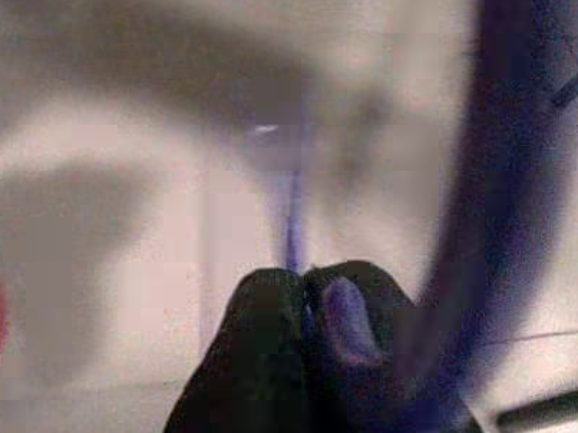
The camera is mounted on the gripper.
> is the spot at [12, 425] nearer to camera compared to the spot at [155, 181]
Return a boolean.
true
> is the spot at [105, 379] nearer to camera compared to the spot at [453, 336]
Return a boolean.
false
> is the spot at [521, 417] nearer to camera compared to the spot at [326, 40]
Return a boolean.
true
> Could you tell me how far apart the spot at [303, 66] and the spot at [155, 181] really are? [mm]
about 323 mm
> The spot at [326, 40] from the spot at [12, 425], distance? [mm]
about 745 mm
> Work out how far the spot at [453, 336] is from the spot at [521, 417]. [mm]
about 805 mm
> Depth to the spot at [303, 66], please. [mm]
about 957 mm
